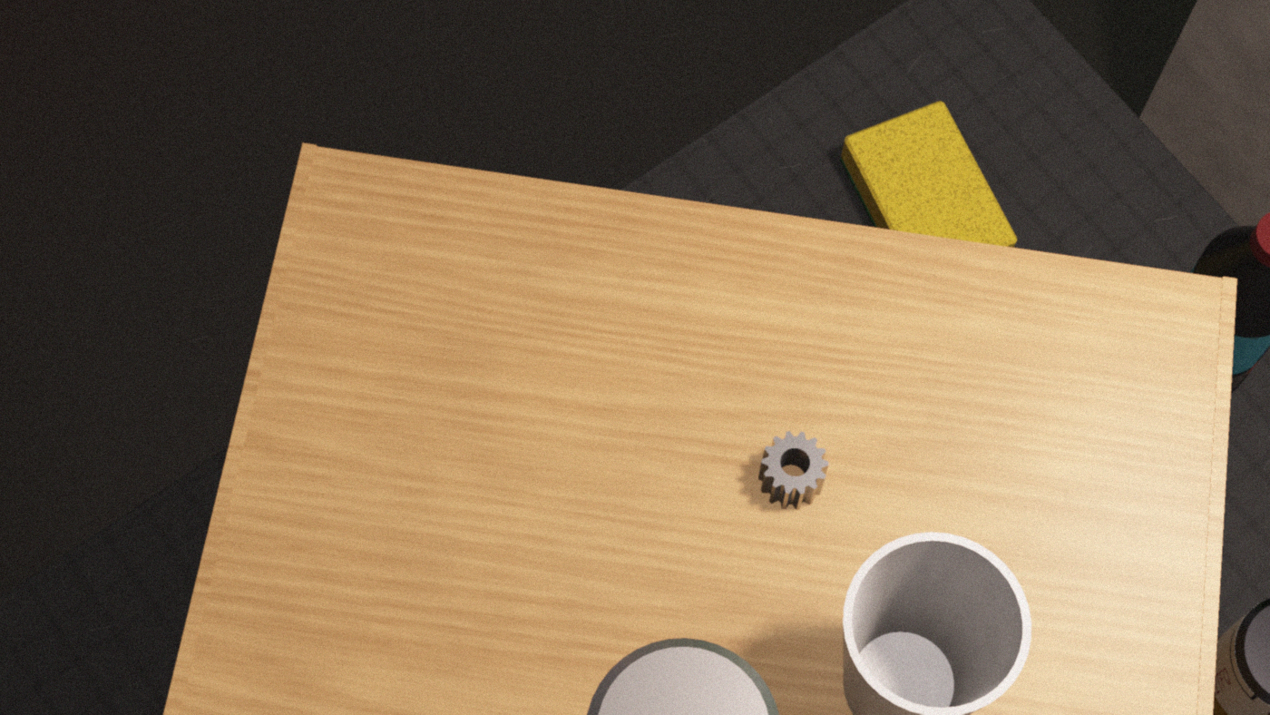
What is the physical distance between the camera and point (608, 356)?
2.834 ft

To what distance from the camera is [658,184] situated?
1.35 metres

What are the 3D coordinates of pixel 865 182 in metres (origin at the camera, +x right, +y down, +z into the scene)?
(0.148, -0.112, 1.321)

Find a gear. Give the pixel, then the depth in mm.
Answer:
(798, 457), 836 mm

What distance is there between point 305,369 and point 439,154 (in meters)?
1.34

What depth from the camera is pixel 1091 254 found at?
1337 millimetres

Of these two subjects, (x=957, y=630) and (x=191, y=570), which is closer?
(x=957, y=630)

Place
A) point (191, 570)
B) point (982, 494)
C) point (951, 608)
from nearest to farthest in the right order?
1. point (951, 608)
2. point (982, 494)
3. point (191, 570)

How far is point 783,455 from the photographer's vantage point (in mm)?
829

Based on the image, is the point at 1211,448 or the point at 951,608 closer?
the point at 951,608

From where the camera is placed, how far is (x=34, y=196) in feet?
7.08

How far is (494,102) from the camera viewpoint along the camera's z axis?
2.20 meters

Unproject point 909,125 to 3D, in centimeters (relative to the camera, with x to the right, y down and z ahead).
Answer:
(17.8, -15.0, 133.4)

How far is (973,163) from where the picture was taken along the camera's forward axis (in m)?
1.32

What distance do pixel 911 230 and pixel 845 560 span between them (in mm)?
509

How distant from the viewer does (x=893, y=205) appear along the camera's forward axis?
4.307ft

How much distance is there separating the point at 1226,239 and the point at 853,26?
1.10 meters

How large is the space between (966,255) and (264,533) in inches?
12.51
